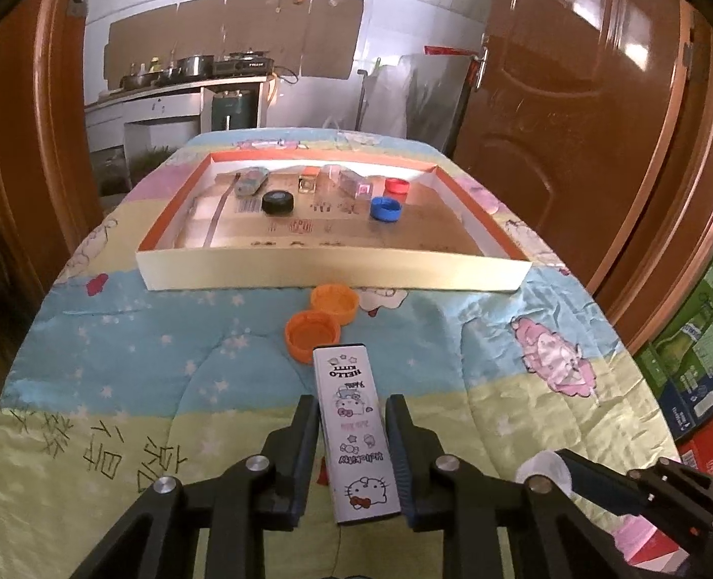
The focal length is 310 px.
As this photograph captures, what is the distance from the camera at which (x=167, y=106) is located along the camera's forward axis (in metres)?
1.232

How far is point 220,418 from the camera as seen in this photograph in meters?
0.131

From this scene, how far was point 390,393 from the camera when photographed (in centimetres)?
15.7

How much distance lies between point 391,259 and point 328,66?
2118 mm

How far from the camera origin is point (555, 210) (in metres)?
0.617

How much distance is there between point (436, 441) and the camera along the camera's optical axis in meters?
0.087

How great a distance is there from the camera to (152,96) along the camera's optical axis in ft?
3.827

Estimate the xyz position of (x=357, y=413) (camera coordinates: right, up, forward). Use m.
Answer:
(0.001, -0.049, 0.117)

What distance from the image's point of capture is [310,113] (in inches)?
73.57

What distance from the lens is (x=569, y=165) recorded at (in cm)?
55.7

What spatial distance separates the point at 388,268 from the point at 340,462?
0.137 metres

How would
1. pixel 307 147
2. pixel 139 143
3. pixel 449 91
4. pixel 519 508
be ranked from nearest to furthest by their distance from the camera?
pixel 519 508 < pixel 307 147 < pixel 449 91 < pixel 139 143

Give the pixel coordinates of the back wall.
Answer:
(236,1)

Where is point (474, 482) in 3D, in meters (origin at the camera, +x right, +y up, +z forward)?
(0.031, -0.049, 0.065)

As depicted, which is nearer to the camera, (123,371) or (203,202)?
(123,371)

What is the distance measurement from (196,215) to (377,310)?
0.637ft

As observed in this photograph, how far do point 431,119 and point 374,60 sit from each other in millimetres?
754

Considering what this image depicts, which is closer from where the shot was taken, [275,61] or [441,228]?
[441,228]
